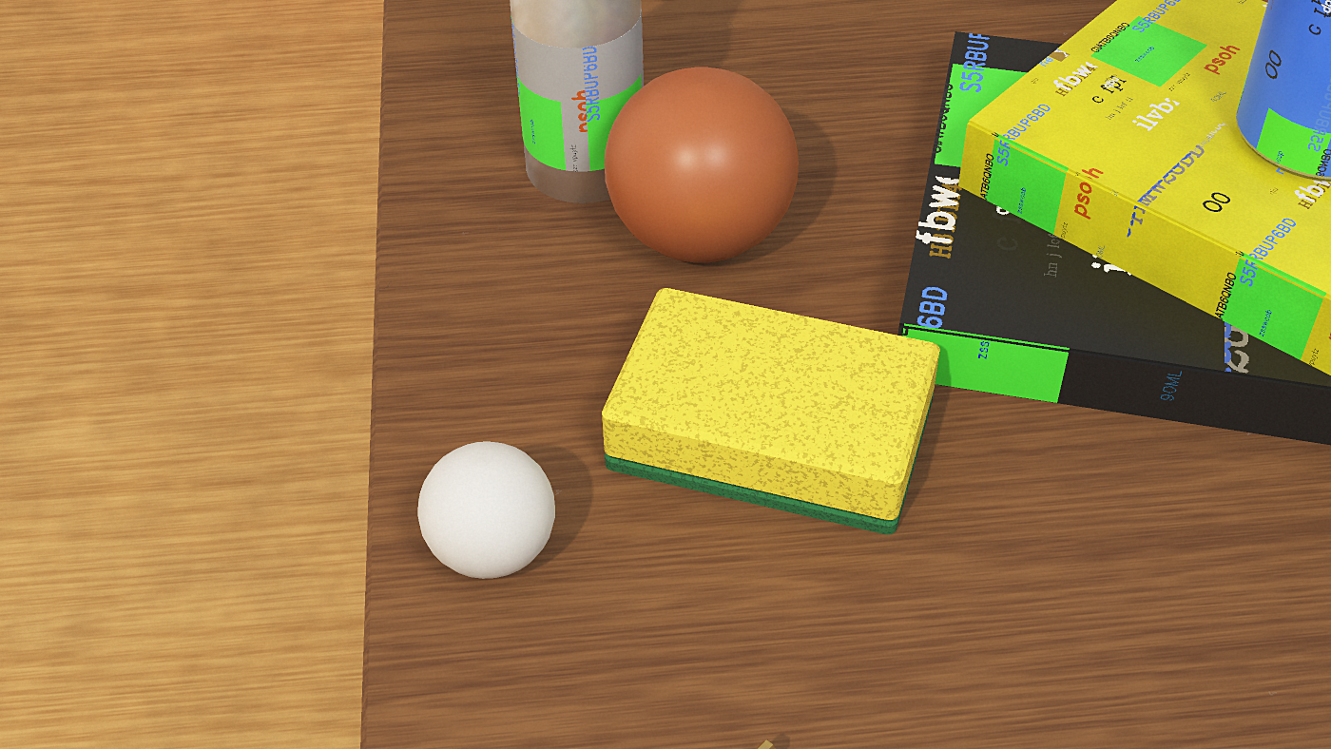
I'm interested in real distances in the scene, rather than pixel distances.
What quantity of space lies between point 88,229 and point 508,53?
4.289 ft

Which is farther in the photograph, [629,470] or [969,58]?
[969,58]

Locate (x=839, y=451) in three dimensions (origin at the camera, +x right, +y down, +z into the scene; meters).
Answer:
(0.051, 0.023, 0.488)

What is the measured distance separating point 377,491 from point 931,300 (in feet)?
0.61

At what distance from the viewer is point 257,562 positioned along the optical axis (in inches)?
59.84

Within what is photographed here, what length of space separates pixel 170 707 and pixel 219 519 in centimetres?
20.5

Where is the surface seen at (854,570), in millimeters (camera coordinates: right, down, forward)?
(56, 58, 490)

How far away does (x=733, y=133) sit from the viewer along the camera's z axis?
0.54m

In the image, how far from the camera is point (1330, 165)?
520 millimetres

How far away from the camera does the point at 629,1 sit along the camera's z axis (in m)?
0.56

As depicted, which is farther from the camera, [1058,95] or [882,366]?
[1058,95]

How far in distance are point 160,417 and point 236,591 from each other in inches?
9.56

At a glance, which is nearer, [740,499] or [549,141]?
[740,499]

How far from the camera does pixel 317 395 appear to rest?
1.66 metres

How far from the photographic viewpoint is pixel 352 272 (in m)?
1.79

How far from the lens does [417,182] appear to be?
618 millimetres

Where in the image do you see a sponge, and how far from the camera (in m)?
(772, 409), 0.500 m

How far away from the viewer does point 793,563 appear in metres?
0.49
